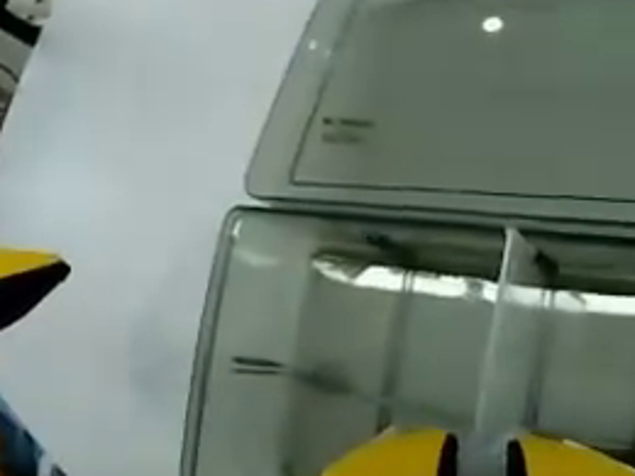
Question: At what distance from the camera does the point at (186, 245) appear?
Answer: 0.273 m.

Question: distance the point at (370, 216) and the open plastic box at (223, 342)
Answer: 0.073 m.

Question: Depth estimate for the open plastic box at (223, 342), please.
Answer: 0.184 m.

